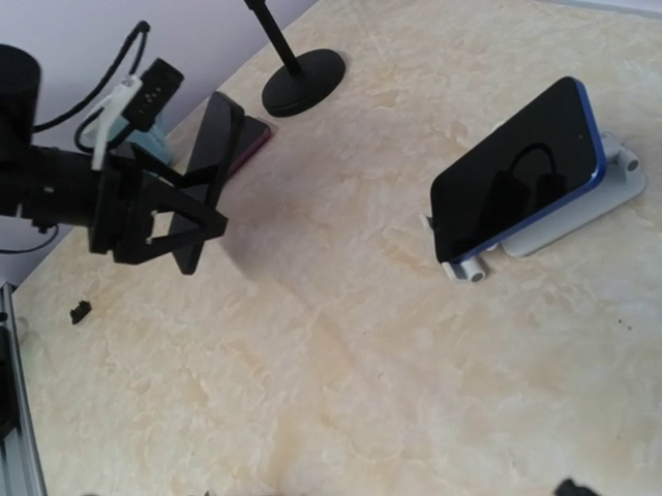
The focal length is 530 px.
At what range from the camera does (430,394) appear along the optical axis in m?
0.321

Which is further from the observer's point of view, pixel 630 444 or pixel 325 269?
pixel 325 269

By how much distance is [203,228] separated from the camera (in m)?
0.405

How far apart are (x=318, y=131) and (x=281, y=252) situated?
0.530 feet

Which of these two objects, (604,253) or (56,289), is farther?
(56,289)

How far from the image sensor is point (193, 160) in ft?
1.494

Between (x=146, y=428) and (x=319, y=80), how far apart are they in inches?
16.57

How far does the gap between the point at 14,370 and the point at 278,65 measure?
0.529 metres

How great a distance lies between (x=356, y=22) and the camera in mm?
686

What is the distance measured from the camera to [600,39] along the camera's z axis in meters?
0.434

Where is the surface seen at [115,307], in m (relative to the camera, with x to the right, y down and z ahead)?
(-0.231, 0.065, 0.553)

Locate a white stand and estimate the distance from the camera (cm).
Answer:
(579, 212), 34.0 cm

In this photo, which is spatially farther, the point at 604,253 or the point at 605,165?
the point at 604,253

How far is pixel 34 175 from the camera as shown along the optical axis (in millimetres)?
346

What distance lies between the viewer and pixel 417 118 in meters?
0.491

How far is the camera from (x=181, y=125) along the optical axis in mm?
753

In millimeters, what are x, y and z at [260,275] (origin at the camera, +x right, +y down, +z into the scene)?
(-58, 24, 466)

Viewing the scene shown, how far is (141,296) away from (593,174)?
0.450 meters
